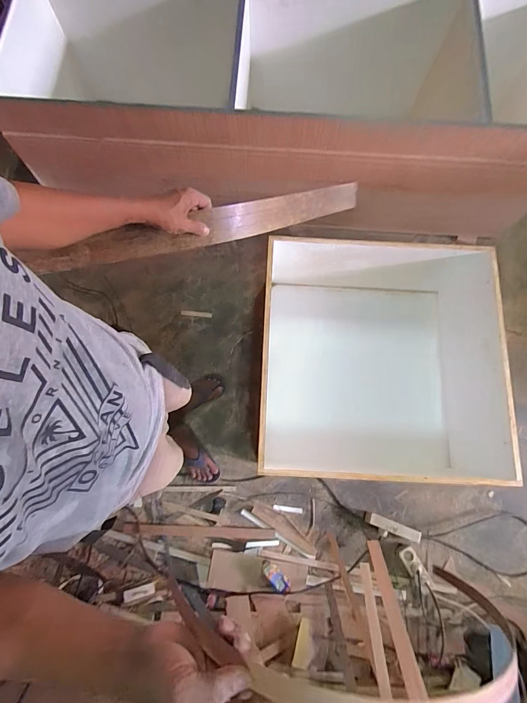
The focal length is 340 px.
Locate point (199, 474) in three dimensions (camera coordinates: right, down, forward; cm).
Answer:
(-25.5, 48.9, 135.7)

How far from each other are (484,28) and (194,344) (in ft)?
5.704

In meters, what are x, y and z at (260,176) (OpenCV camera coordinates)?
(-0.010, -0.678, 1.318)

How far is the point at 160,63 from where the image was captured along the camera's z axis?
157.1 centimetres

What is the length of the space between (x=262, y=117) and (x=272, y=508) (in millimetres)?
1396

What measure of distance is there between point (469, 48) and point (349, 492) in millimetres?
1924

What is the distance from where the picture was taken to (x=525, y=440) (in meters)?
1.441

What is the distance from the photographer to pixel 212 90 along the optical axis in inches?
65.94

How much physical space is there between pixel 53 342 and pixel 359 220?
154.4 centimetres

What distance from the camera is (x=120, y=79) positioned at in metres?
1.651

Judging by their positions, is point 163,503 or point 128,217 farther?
point 163,503

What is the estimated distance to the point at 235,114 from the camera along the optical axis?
3.601 feet

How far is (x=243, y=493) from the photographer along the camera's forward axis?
1.362 meters

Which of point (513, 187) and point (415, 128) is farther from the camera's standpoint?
point (513, 187)

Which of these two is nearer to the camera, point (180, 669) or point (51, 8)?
point (180, 669)

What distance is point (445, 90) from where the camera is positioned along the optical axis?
164.5cm

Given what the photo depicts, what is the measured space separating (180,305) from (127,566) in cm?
106.2

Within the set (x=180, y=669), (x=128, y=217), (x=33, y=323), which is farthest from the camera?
(x=128, y=217)

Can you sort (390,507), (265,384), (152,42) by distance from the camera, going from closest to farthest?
1. (265,384)
2. (390,507)
3. (152,42)

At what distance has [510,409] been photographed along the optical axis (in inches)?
42.81

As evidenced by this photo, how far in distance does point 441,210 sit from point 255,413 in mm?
1175

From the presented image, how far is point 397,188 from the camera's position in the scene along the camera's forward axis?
1.361m

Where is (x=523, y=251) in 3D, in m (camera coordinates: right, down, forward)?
(1.197, -0.461, 1.570)
